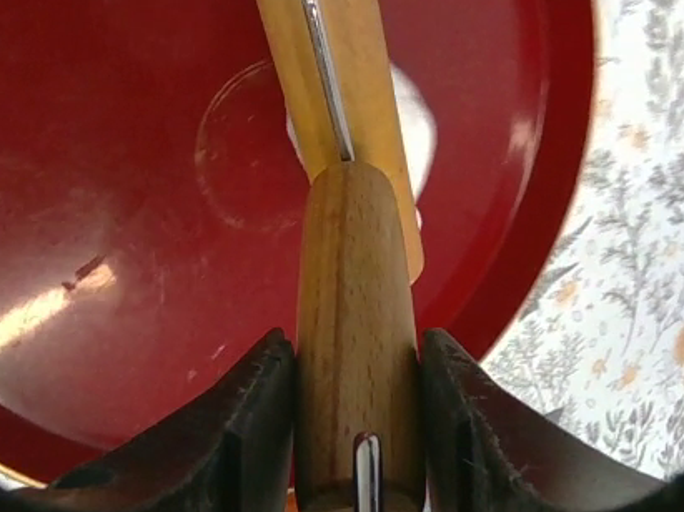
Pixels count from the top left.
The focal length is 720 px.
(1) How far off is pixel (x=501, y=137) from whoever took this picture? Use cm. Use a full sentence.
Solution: From where the picture was taken, pixel (x=501, y=137) is about 34.2 cm away.
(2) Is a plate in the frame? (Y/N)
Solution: Y.
